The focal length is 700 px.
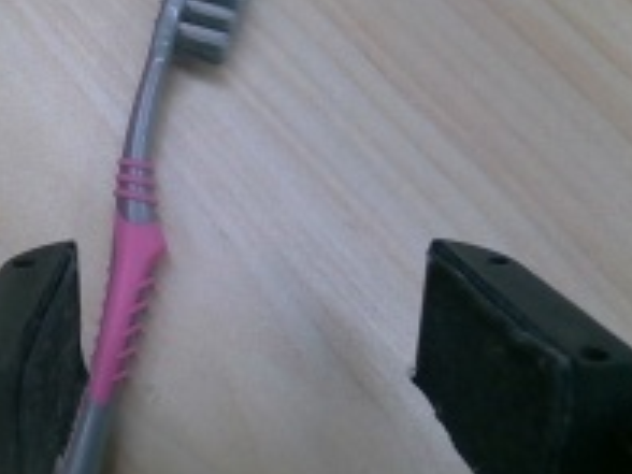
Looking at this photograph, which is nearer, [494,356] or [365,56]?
[494,356]

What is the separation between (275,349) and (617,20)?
0.108 meters

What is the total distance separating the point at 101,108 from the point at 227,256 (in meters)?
0.046

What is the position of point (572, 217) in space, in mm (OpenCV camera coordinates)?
(53, -4, 161)

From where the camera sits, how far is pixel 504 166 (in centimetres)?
16.3

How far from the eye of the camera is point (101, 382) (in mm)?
136

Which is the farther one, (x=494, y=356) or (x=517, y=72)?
(x=517, y=72)

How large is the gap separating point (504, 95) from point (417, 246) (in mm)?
40

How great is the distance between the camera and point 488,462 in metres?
0.091

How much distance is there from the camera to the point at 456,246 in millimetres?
103

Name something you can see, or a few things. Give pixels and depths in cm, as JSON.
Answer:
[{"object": "pale wood-grain table", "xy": [540, 59], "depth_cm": 16.9}]

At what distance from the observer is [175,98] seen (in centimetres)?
15.9

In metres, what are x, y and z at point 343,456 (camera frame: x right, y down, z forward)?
(0.005, 0.045, 0.145)

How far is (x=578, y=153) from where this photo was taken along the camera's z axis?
6.49 inches

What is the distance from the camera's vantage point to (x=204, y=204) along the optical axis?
0.505 feet

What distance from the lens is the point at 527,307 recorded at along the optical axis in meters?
0.086

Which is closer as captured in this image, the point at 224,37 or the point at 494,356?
the point at 494,356

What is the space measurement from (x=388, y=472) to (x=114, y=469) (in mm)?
56
